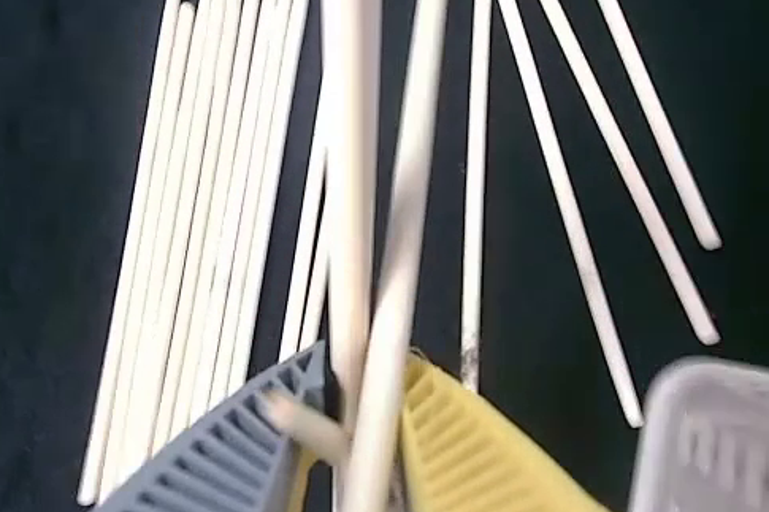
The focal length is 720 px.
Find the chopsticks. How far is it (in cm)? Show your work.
Location: (213, 200)
Opposite edges: (130, 216), (267, 240)
Size in the image = sqrt((267 - 130)**2 + (240 - 216)**2) = 139 px
True size ~ 5.0 cm
Depth = focal length * true size / size in the image = 720 * 5.0 / 139 = 25.9 cm
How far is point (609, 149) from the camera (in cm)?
24.4
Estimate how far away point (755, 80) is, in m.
0.241
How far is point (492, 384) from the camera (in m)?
0.240
